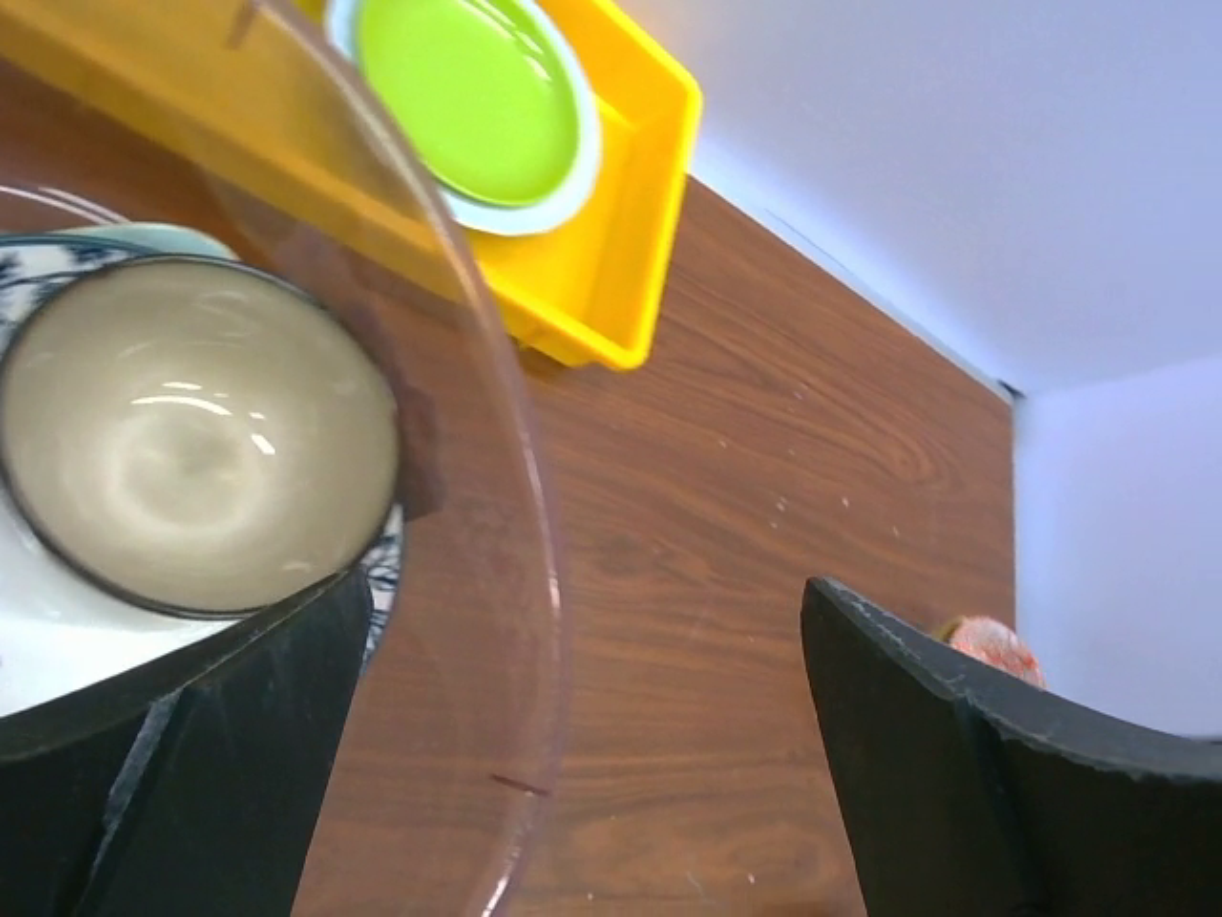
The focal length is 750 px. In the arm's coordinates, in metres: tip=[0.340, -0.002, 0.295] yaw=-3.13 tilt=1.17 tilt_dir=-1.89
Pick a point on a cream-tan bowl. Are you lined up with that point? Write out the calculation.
Cream-tan bowl: pixel (201, 444)
Where the gripper would land if lowered vertically: (253, 611)
Gap right in the picture ≈ -0.041 m
Gap up in the picture ≈ 0.063 m
Picture right, in the arm's axes = (cos(yaw), sin(yaw)) = (cos(-3.13), sin(-3.13)) = (-1.000, -0.012)
Picture up, in the arm's axes = (-sin(yaw), cos(yaw)) = (0.012, -1.000)
Move = gap right × picture right + gap up × picture up = -0.041 × (-1.000, -0.012) + 0.063 × (0.012, -1.000) = (0.042, -0.063) m
Goal = tip + move = (0.340, -0.002) + (0.042, -0.063) = (0.382, -0.065) m
Length of the move = √(0.042² + (-0.063)²) = 0.076 m
Lined up (within 0.02 m)? 0.076 ≥ 0.02, so no
